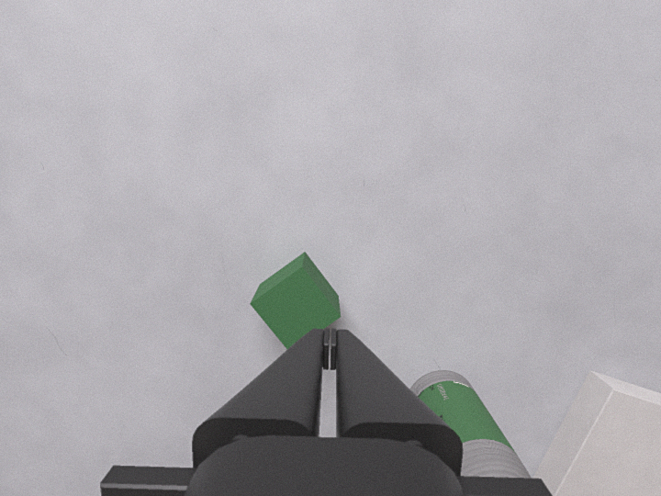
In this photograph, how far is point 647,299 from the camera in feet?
0.95

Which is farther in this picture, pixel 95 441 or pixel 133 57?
pixel 95 441

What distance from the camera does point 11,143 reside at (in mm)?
258

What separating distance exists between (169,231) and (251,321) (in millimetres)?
84

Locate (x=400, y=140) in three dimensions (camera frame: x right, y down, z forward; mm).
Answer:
(46, -70, 262)

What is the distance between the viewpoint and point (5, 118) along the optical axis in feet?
0.83

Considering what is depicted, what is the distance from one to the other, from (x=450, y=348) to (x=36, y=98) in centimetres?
32.4

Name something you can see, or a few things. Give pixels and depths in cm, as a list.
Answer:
- bottle [470, 425]: 23.6 cm
- cube [296, 300]: 24.2 cm

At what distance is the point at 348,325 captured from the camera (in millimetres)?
289

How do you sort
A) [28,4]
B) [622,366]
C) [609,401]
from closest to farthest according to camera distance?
[28,4]
[609,401]
[622,366]

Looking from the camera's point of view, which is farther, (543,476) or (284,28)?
(543,476)

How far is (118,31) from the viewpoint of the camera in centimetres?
24.5

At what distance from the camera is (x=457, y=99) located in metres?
0.26

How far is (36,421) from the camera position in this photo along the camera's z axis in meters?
0.30

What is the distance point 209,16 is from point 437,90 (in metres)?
0.15

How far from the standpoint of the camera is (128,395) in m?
0.30

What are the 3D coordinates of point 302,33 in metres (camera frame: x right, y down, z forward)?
(-0.017, -0.132, 0.247)

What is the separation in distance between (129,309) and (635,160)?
1.186 feet
